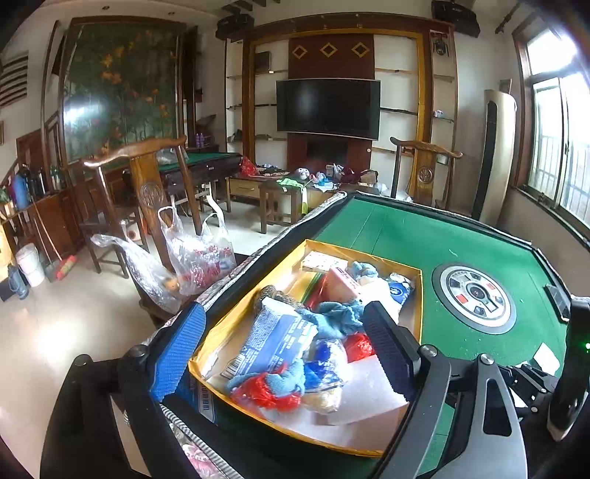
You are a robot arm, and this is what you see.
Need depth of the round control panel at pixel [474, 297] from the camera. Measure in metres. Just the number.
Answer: 0.317
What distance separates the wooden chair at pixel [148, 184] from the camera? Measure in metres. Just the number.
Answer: 0.654
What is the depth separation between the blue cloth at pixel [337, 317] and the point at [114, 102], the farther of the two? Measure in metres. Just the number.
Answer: 1.466
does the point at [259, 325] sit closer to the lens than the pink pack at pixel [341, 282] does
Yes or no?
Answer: yes
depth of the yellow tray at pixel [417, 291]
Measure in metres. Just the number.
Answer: 0.307
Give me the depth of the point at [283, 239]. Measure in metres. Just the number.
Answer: 0.483
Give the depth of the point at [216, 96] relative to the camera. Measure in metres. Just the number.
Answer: 2.678
